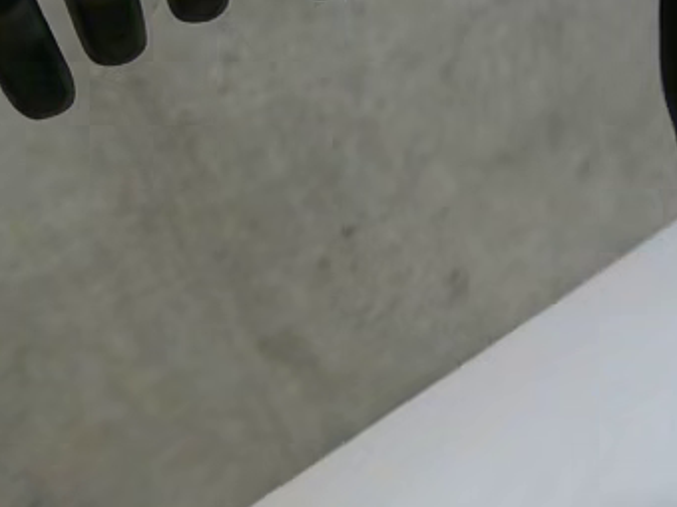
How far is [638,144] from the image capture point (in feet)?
2.825

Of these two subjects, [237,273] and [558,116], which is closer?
[237,273]

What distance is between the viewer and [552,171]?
32.14 inches

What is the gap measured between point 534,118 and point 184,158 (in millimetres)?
366

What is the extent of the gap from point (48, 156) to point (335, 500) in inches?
14.05

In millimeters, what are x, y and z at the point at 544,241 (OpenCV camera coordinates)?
(213, -12, 808)

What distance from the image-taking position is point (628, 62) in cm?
86.2

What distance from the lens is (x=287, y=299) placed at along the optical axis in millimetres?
702

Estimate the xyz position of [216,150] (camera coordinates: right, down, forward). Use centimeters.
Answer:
(-10.7, -9.0, 68.9)

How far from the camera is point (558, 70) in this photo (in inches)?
32.61

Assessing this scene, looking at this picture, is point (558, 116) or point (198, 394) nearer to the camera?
point (198, 394)

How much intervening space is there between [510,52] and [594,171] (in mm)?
156

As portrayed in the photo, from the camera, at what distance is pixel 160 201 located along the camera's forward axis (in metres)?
0.668

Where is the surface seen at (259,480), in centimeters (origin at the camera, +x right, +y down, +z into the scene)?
(-6.9, 20.0, 68.0)

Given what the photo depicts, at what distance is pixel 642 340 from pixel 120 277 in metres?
0.419

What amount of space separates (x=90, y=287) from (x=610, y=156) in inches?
21.76

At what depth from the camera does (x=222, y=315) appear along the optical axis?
0.680 meters

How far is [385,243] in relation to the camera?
0.741 meters

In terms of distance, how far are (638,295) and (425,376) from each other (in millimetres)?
208

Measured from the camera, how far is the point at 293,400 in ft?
2.290
